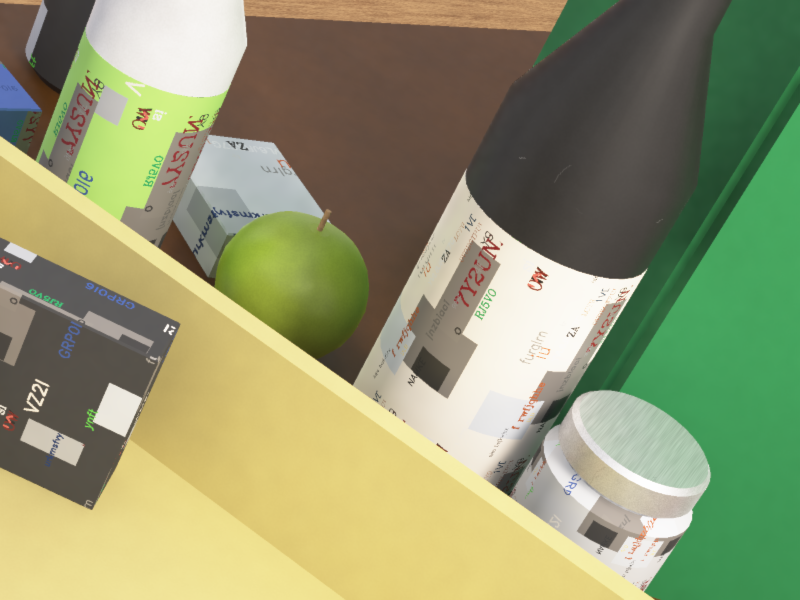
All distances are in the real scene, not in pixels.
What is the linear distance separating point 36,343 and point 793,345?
288 mm

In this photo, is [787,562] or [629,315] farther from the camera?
[787,562]

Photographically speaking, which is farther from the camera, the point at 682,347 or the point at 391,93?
the point at 391,93

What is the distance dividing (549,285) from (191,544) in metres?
0.162

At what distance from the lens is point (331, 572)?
622 mm

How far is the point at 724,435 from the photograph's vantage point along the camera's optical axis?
0.670m

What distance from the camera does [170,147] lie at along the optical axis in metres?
0.672

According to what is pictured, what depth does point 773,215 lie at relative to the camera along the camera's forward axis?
615 millimetres

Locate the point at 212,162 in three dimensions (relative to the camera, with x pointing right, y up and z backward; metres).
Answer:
(-0.091, 0.067, -0.807)

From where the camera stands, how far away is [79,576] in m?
0.573

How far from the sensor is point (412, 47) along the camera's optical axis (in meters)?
1.117

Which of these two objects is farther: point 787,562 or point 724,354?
point 787,562

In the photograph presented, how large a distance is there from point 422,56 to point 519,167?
0.546 meters

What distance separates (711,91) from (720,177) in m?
0.050

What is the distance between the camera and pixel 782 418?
0.667 m

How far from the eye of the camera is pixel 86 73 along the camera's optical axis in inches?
26.07

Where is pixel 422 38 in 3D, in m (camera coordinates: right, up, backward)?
(0.015, 0.179, -1.139)

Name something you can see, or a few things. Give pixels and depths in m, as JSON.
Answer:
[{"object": "jar", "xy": [617, 482], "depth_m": 0.587}]
